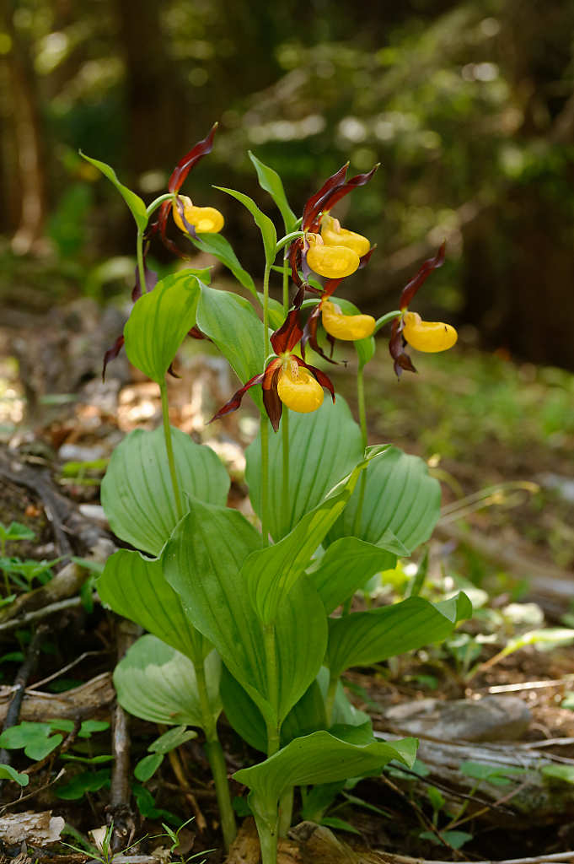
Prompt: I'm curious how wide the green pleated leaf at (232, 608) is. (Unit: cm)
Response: Somewhere near 6.6 centimeters.

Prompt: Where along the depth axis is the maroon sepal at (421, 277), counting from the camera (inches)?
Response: It's roughly 24.5 inches from the lens.

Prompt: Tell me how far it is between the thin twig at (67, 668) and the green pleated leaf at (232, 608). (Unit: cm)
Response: Close to 16.8 centimeters.

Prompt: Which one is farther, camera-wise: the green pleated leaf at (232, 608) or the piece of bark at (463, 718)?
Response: The more distant is the piece of bark.

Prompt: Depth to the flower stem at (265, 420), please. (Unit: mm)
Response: I'd estimate 620 millimeters.

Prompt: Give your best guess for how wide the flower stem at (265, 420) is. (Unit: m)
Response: Probably around 0.005 meters.

